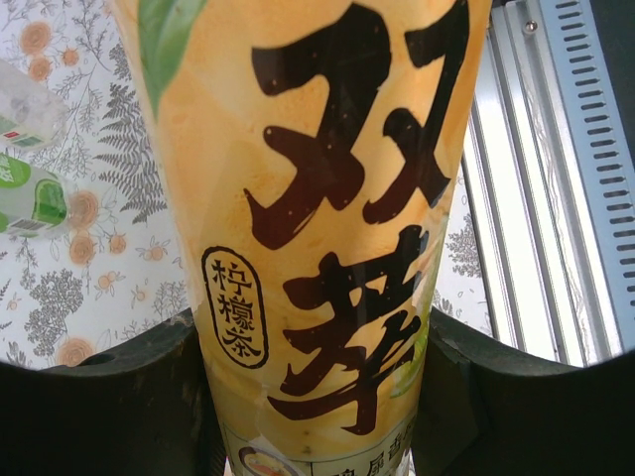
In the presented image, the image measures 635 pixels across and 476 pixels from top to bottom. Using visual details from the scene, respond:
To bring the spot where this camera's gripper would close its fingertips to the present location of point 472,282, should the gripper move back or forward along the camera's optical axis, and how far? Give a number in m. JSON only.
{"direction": "forward", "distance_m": 0.173}

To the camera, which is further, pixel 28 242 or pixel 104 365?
pixel 28 242

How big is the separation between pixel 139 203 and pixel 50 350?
0.166 meters

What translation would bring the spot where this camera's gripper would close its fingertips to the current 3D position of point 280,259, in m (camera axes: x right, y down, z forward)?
(-0.006, -0.016, -0.090)

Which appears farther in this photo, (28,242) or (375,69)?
(28,242)

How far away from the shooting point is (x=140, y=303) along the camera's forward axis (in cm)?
36.6

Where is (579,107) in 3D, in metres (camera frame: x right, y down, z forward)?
(0.228, -0.112, 0.329)

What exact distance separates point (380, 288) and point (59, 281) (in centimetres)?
41.5

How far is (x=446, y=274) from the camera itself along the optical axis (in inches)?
12.83

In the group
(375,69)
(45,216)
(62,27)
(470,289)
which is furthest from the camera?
(62,27)

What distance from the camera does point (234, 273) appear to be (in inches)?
2.46

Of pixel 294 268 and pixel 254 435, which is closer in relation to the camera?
pixel 294 268

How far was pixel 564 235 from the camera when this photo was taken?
316 mm

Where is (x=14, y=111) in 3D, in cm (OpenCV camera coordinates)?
(-27.7, -11.8, 35.5)

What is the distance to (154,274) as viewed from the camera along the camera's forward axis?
1.208 feet

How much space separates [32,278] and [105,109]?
0.618ft

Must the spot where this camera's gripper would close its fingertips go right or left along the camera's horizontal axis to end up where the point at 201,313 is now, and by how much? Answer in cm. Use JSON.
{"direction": "left", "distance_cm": 2.3}

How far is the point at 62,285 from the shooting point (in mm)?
382

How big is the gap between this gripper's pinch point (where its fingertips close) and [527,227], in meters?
0.249

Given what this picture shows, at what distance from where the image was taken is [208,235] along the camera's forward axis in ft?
0.198

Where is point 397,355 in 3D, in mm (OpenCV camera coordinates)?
(17, 24, 78)

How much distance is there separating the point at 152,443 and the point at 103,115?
16.49 inches

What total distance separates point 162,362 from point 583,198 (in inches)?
13.98

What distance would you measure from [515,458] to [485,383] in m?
0.011

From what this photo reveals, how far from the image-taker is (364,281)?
0.064 meters

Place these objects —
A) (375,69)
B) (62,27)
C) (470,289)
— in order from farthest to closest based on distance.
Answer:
(62,27) → (470,289) → (375,69)

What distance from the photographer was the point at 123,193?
38.6 cm
